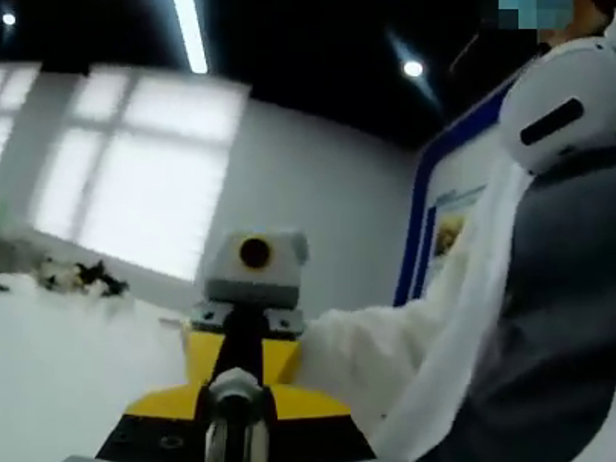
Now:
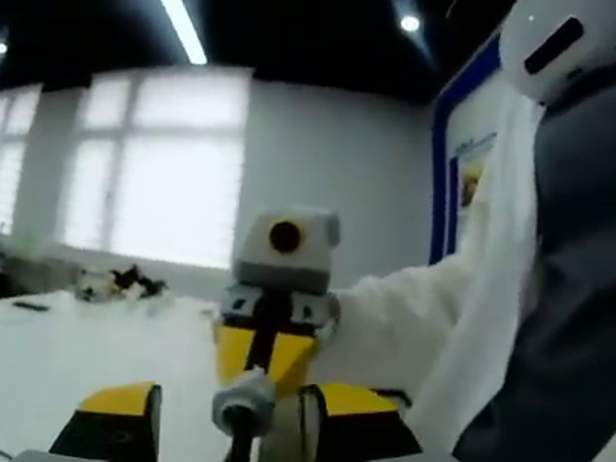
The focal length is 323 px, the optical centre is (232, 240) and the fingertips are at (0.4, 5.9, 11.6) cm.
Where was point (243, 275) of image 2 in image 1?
[212, 291]
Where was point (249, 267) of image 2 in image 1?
[219, 284]
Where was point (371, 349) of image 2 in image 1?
[333, 379]
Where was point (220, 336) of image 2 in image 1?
[189, 341]
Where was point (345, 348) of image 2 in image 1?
[309, 373]
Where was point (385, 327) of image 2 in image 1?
[347, 360]
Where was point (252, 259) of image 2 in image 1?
[222, 275]
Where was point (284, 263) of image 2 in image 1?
[252, 278]
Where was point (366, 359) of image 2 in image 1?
[329, 386]
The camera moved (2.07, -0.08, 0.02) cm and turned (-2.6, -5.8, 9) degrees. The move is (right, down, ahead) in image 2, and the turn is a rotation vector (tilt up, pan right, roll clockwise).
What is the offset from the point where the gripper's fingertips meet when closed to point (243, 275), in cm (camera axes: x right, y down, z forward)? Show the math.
In image 1: (212, 291)
Lens distortion: small
Without the rotation = (212, 291) rotated by (2.6, 5.8, -9) degrees = (252, 276)
Disparity in x = 252 - 243 = 9 px, too small to triangulate
Estimated depth ≈ 25.6 cm
Right of the camera = (x - centre x) · depth / focal length = (243 - 232) · 25.6 / 323 = 0.9 cm
Down from the camera = (y - centre y) · depth / focal length = (275 - 240) · 25.6 / 323 = 2.8 cm
From the fingertips = (right, down, depth) - fingertips = (0.9, 2.8, 25.6) - (0.4, 5.9, 11.6) = (0.5, -3.1, 14.0) cm
Would the fingertips close on that exact spot? no
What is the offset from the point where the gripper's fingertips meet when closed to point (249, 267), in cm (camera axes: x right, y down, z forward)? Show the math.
In image 1: (219, 284)
Lens distortion: small
Without the rotation = (219, 284) rotated by (2.6, 5.8, -9) degrees = (257, 268)
Disparity in x = 257 - 249 = 8 px, too small to triangulate
Estimated depth ≈ 25.4 cm
Right of the camera = (x - centre x) · depth / focal length = (249 - 232) · 25.4 / 323 = 1.3 cm
Down from the camera = (y - centre y) · depth / focal length = (267 - 240) · 25.4 / 323 = 2.1 cm
From the fingertips = (right, down, depth) - fingertips = (1.3, 2.1, 25.4) - (0.4, 5.9, 11.6) = (0.9, -3.8, 13.8) cm
Would the fingertips close on that exact spot? no
